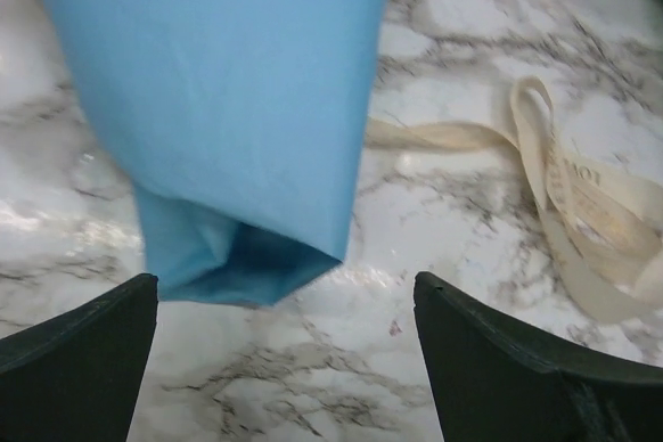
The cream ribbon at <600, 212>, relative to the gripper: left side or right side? Right.
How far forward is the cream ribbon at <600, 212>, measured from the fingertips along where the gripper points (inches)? About 4.8 inches.
